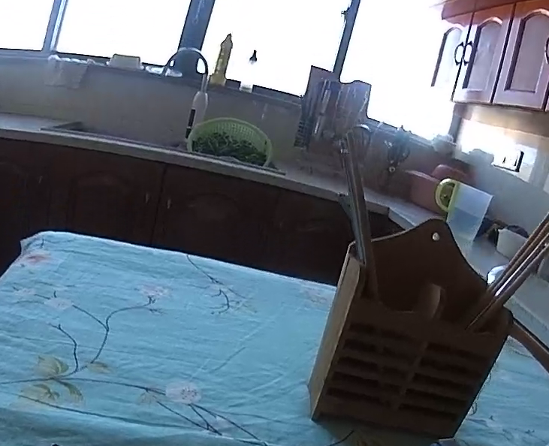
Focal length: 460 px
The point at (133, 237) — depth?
1410 mm.
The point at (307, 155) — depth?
1813 mm.
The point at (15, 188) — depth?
1308 mm.
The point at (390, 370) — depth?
362 mm.
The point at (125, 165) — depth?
1353 mm.
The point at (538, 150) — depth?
1570 mm.
